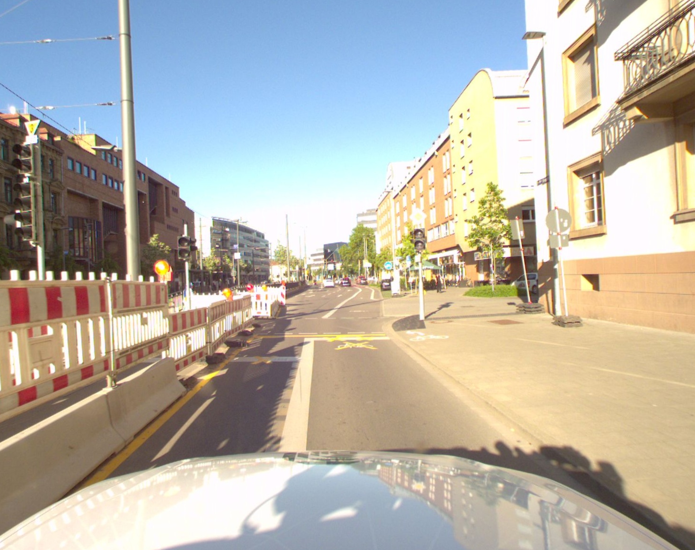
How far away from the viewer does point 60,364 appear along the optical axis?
138 inches

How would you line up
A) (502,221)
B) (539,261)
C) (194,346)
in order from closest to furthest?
1. (194,346)
2. (539,261)
3. (502,221)

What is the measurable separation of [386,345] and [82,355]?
7.60 metres

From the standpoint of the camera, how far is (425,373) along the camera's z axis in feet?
24.6

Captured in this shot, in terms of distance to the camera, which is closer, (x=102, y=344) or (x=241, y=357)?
(x=102, y=344)

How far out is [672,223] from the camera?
977cm

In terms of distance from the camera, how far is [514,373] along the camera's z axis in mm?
6690

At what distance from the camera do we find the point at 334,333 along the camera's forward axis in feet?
42.6

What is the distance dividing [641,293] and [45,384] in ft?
37.5

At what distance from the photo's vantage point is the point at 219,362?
848cm

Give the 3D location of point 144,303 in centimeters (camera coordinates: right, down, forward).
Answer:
(-253, 35, 549)

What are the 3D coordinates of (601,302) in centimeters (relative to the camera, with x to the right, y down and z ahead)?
(637, 71, 1216)

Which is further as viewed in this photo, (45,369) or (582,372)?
(582,372)

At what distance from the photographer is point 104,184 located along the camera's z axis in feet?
195

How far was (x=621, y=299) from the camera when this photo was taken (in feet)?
37.4

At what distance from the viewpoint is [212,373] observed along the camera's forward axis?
737cm

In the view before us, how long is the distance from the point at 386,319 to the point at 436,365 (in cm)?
948

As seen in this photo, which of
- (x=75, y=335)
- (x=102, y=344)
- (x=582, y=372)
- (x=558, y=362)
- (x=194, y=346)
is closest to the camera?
(x=75, y=335)

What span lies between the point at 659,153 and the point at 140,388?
421 inches

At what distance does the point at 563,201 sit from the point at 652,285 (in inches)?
164

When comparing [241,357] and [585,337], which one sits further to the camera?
[585,337]

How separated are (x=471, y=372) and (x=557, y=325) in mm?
5712

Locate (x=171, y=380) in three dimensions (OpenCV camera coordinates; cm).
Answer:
(-233, 137, 587)
